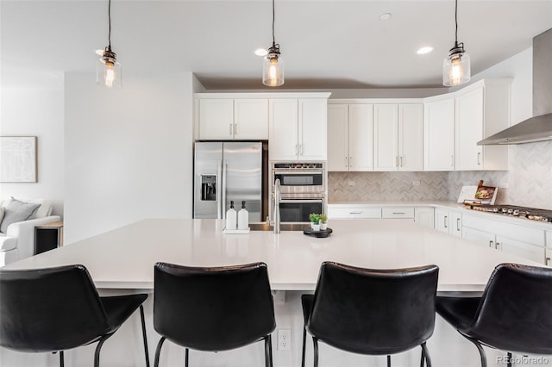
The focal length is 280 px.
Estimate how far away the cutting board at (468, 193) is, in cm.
358.5
